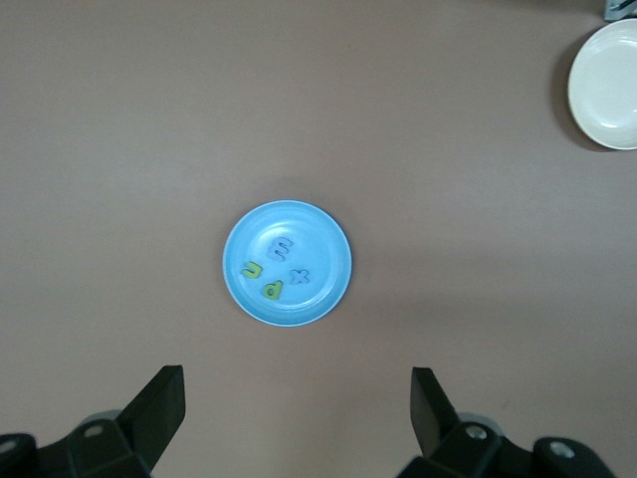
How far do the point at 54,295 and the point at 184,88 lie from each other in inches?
15.41

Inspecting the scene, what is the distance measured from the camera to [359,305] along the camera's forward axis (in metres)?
0.639

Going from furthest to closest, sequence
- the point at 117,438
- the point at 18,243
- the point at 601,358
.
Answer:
the point at 601,358 > the point at 18,243 > the point at 117,438

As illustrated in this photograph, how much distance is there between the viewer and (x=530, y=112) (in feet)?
2.054

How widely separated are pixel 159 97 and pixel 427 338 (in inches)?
22.89

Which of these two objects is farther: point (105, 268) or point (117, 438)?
point (105, 268)

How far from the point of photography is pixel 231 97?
0.602m

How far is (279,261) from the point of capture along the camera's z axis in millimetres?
621

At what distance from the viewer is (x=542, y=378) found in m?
0.665

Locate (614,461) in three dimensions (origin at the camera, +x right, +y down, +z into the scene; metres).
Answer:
(0.522, 0.389, 0.685)

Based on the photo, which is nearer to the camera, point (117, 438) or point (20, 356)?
point (117, 438)

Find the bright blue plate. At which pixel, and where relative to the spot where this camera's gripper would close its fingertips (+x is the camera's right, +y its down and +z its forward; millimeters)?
(334, 241), offset (31, -65, 450)

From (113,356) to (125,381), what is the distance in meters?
0.048

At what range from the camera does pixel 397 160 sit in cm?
62.2

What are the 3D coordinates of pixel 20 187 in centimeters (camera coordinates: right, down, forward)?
(-47.2, -8.7, 59.9)

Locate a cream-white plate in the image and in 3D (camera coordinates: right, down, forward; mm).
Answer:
(607,86), at (461, -253, 617)

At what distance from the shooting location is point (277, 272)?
2.043 ft

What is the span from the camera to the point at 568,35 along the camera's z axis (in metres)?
0.619

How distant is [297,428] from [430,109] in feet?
1.885
